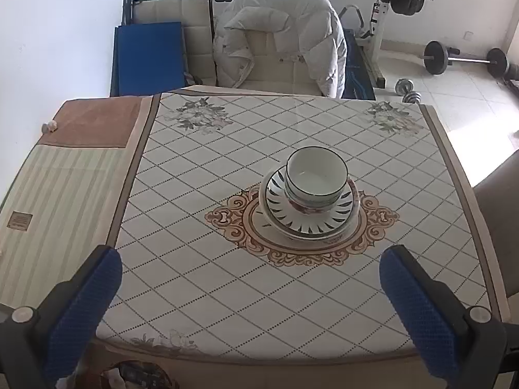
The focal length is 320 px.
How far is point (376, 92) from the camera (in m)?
2.077
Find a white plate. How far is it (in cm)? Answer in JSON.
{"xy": [299, 224], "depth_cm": 60.1}
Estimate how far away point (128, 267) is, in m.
0.567
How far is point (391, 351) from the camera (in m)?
0.440
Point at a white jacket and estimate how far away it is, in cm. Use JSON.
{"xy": [302, 20], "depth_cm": 124.4}
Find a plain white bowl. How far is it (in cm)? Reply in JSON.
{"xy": [317, 172], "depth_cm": 57.4}
